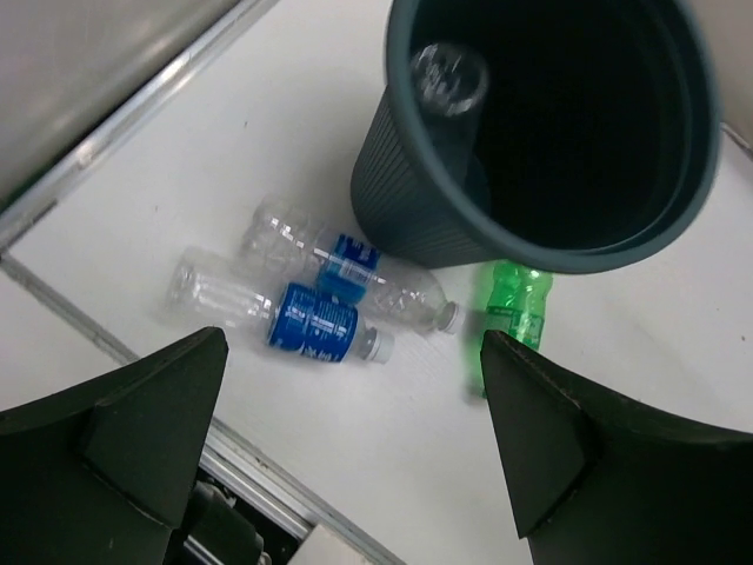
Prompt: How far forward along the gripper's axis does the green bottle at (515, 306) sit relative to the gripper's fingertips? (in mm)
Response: Approx. 204 mm

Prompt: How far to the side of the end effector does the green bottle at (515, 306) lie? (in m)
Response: Right by 0.156 m

